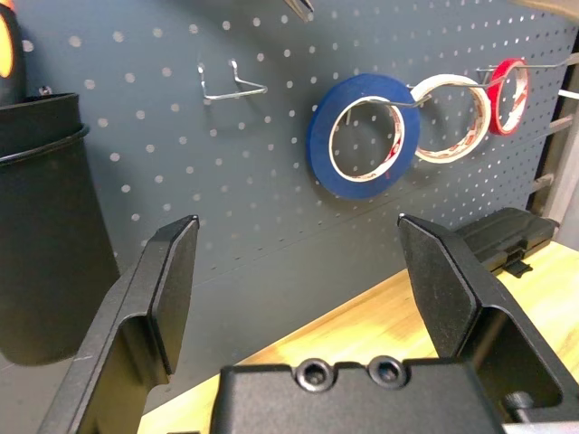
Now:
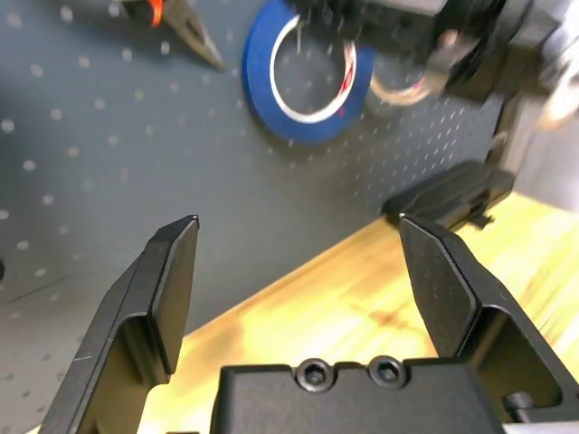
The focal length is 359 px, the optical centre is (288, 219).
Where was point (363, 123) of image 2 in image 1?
[404, 177]
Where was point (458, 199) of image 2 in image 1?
[494, 247]
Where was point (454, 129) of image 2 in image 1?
[492, 178]
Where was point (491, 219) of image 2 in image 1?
[529, 267]
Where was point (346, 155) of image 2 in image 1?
[387, 205]
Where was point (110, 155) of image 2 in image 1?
[194, 209]
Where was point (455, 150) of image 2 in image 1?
[493, 198]
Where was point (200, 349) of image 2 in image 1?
hidden
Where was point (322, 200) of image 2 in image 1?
[363, 244]
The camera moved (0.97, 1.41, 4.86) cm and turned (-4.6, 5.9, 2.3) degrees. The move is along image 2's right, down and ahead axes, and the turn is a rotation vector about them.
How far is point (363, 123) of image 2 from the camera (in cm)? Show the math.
Match in image 1: (404, 177)
Lens distortion: small
Corrected for the turn = (404, 177) rotated by (4.6, -5.9, -2.3) degrees = (363, 145)
Disparity in y = 145 - 123 = 22 px
Pixels from centre = 145 - 219 = -74 px
Depth = (focal length × move down - pixels from centre × move ahead) / disparity = (359 × 1.41 - (-74) × 4.86) / 22 = (506.19 - (-359.64)) / 22 = 865.83 / 22 = 39.4 cm
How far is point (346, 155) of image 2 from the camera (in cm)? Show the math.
Match in image 1: (387, 205)
Lens distortion: small
Corrected for the turn = (387, 205) rotated by (4.6, -5.9, -2.3) degrees = (348, 173)
Disparity in y = 173 - 155 = 18 px
Pixels from centre = 173 - 219 = -46 px
Depth = (focal length × move down - pixels from centre × move ahead) / disparity = (359 × 1.41 - (-46) × 4.86) / 18 = (506.19 - (-223.56)) / 18 = 729.75 / 18 = 40.5 cm
